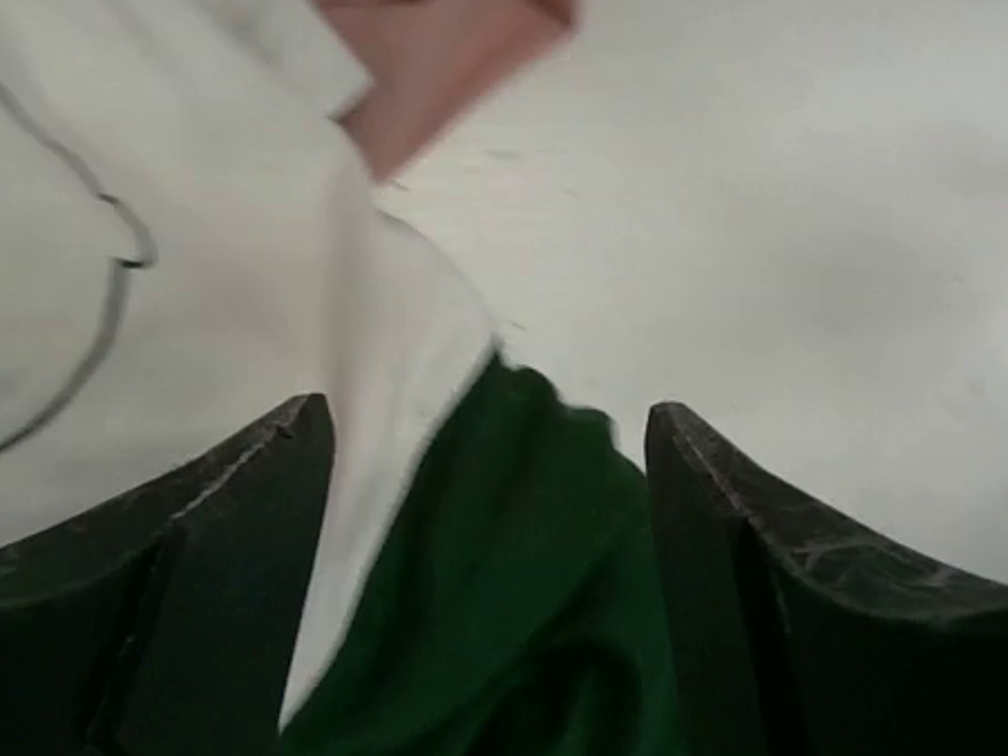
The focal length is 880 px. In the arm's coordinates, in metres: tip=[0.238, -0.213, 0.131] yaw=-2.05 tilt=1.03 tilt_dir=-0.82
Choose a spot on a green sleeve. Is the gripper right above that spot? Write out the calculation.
Green sleeve: pixel (492, 607)
Going straight down, the gripper lands at: (353, 402)
Gap right in the picture ≈ 0.037 m
Gap up in the picture ≈ -0.053 m
Picture right, in the arm's axes = (cos(yaw), sin(yaw)) = (cos(-2.05), sin(-2.05)) = (-0.461, -0.887)
Picture up, in the arm's axes = (-sin(yaw), cos(yaw)) = (0.887, -0.461)
Move = gap right × picture right + gap up × picture up = 0.037 × (-0.461, -0.887) + (-0.053) × (0.887, -0.461) = (-0.064, -0.008) m
Goal = tip + move = (0.238, -0.213) + (-0.064, -0.008) = (0.174, -0.221) m
Length of the move = √((-0.064)² + (-0.008)²) = 0.064 m
Lined up (within 0.02 m)? 0.064 ≥ 0.02, so no
